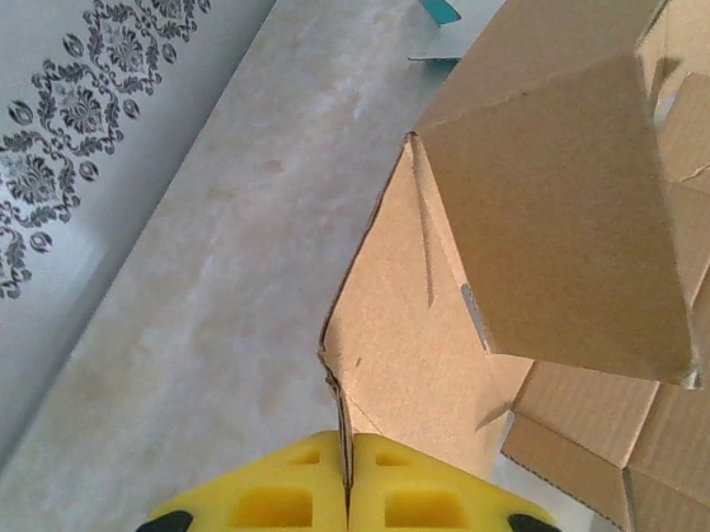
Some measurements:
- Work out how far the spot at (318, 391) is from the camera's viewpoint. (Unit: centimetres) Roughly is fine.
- 26 centimeters
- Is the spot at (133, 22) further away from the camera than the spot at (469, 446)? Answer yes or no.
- yes
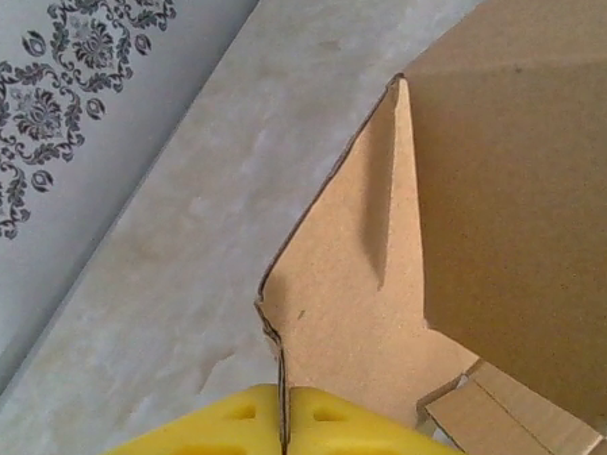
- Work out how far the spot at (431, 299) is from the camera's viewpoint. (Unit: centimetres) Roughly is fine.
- 13 centimeters
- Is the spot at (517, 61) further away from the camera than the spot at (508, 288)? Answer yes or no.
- no
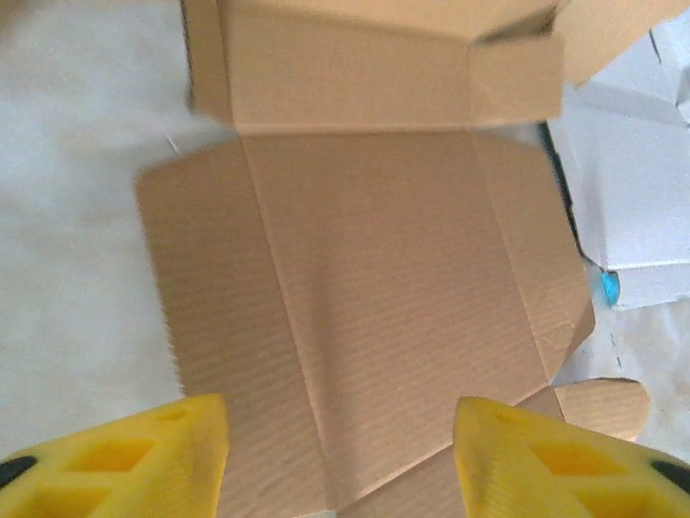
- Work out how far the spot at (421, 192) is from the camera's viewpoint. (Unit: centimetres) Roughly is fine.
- 23 centimeters
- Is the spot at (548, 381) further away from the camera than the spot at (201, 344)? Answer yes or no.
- yes
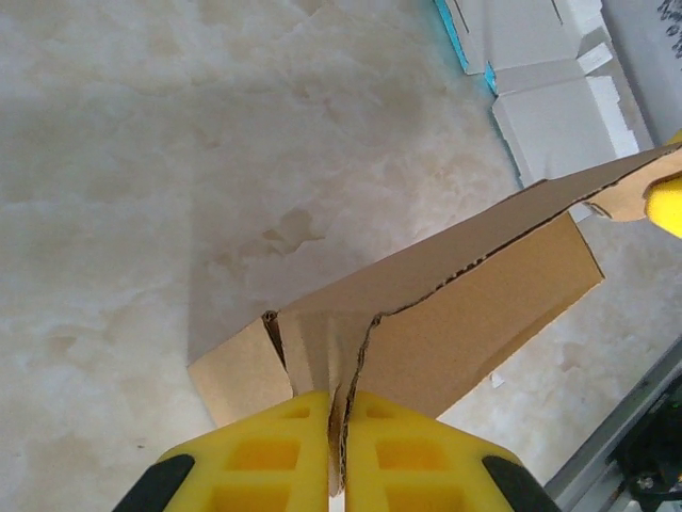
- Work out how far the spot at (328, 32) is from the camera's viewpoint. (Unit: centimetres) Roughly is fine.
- 34 centimeters
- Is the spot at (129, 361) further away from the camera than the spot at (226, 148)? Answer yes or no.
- no
